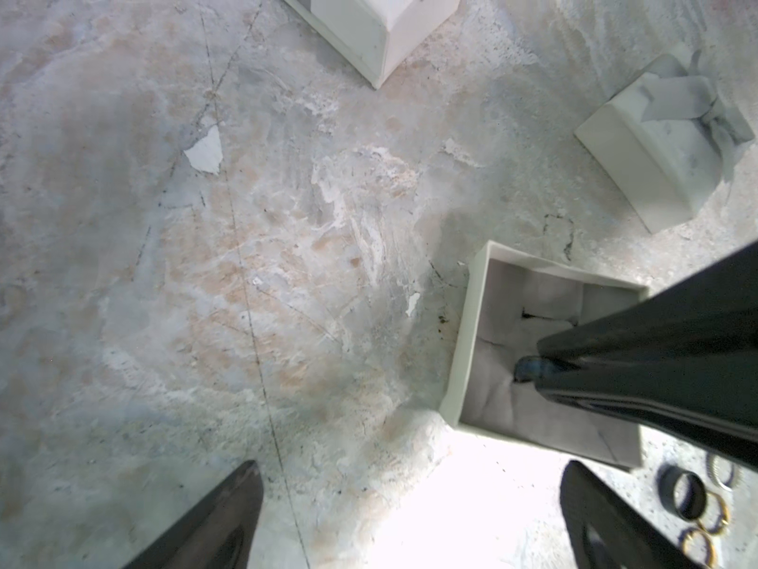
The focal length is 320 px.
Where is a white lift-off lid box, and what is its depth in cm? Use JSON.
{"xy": [374, 30], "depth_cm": 13.7}
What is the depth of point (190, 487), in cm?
12.3
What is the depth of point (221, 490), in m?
0.080
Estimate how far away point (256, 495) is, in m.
0.092
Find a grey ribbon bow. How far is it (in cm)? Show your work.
Pixel: (680, 89)
Opposite edges: (646, 68), (748, 141)
Span in the image = sqrt((748 - 646)^2 + (141 - 68)^2) = 125 px
Physical span ≈ 6.6 cm
Distance from the camera = focal length * physical span / span in the image = 320 * 6.6 / 125 = 16.9 cm
